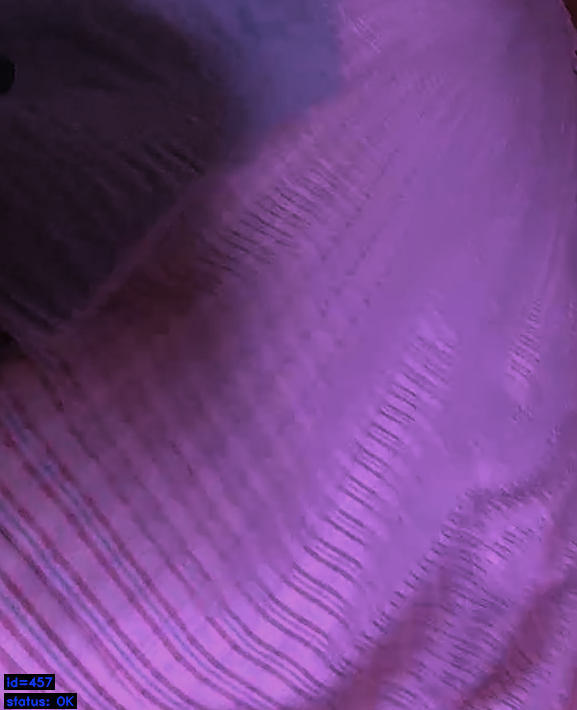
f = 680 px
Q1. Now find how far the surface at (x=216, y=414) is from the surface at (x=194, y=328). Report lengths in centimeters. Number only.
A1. 2.7

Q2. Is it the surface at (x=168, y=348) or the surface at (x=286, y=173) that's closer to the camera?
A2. surface at (x=168, y=348)

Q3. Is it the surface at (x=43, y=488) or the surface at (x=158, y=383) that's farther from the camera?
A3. surface at (x=158, y=383)

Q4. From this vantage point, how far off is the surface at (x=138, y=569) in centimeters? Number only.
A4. 17.5

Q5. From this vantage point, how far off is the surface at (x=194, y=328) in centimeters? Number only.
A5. 20.3

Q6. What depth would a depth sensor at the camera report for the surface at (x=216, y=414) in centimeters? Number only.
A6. 20.6

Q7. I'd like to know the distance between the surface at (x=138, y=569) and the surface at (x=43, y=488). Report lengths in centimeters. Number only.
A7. 3.8

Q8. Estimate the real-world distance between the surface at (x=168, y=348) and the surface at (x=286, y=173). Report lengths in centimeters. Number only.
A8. 9.7

